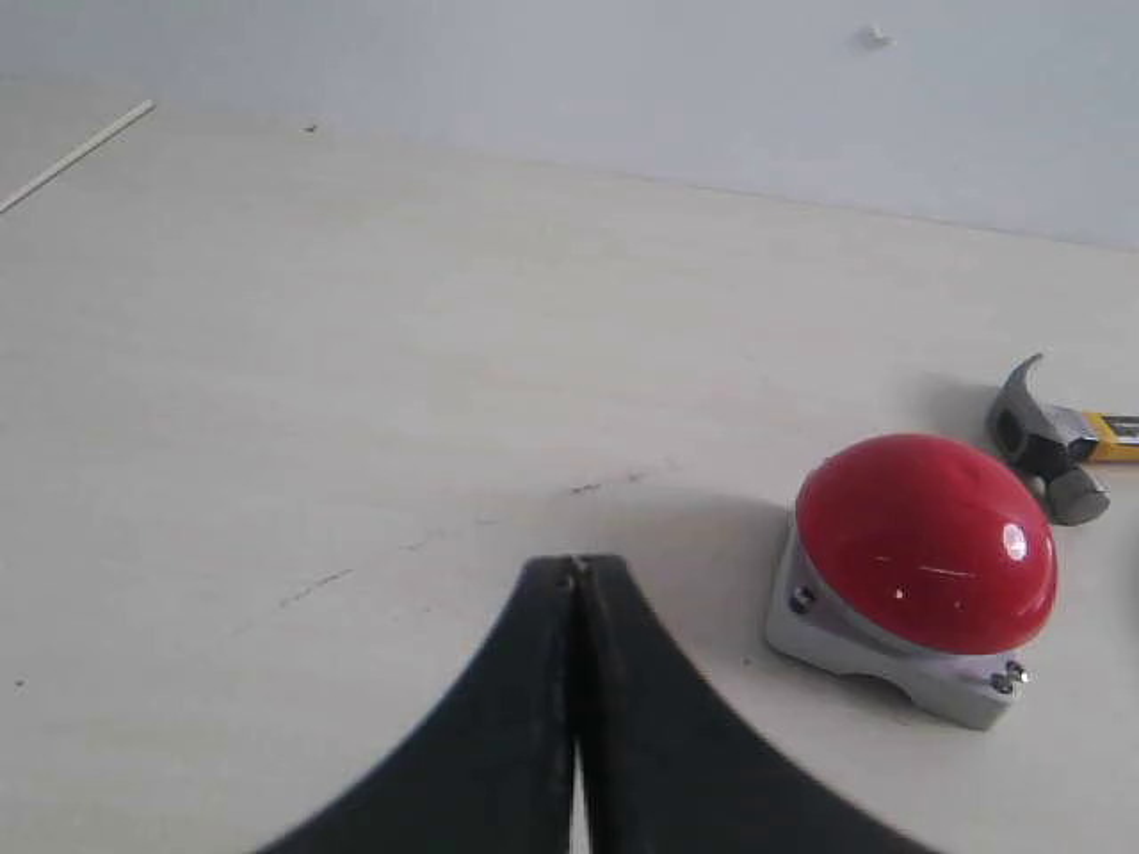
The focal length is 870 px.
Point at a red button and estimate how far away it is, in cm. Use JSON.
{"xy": [924, 541], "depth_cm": 27.4}
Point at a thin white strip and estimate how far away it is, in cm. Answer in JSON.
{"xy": [70, 157], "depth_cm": 59.0}
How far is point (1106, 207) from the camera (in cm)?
66.0
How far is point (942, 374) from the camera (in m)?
0.498
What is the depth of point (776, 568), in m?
0.357
